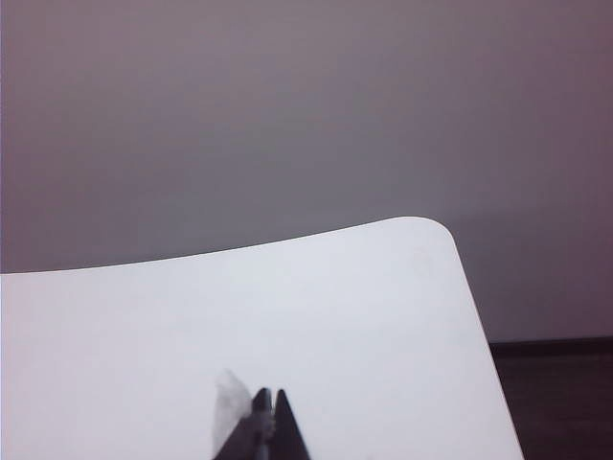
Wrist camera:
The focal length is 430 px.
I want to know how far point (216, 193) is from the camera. I'd say 84.1 cm.
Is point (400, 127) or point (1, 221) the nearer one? Point (400, 127) sits closer.
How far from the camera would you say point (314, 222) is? Roughly 86.9 cm from the viewpoint.
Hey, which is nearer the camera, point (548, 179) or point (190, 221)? Going with point (548, 179).
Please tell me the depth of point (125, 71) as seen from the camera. About 70.2 cm.
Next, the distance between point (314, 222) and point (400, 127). Roughly 25.5 cm.
